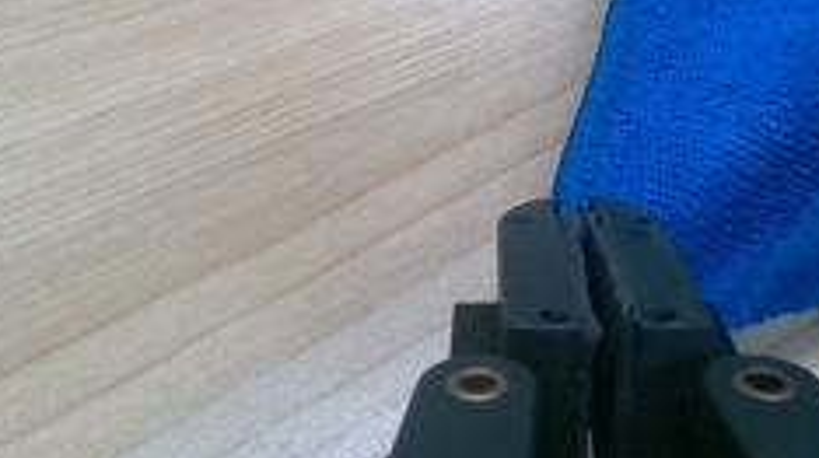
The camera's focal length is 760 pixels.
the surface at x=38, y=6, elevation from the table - 0.0 centimeters
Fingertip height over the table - 1.9 centimeters
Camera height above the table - 12.0 centimeters
